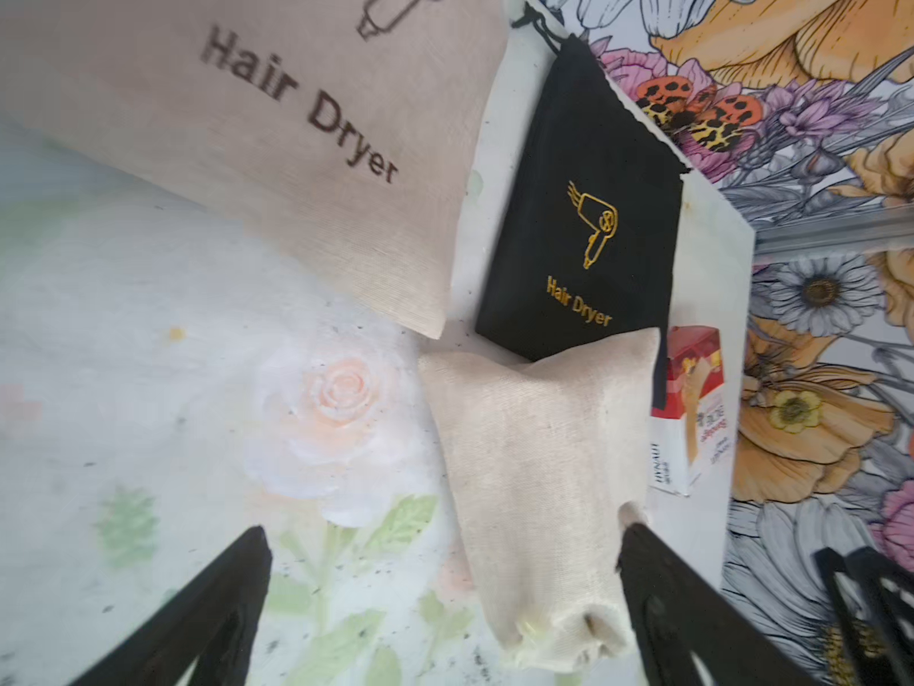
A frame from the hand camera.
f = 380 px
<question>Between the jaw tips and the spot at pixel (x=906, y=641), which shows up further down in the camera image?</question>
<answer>the spot at pixel (x=906, y=641)</answer>
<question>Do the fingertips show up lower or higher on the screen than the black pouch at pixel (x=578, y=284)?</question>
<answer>lower</answer>
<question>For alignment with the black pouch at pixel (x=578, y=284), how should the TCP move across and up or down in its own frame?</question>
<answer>right by 11.6 cm; down by 3.3 cm</answer>
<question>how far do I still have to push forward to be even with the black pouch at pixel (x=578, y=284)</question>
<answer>around 26.7 cm</answer>
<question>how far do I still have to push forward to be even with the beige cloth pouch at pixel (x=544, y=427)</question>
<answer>around 11.4 cm</answer>
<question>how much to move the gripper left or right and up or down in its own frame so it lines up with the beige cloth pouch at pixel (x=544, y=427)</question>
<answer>right by 5.5 cm; down by 6.0 cm</answer>
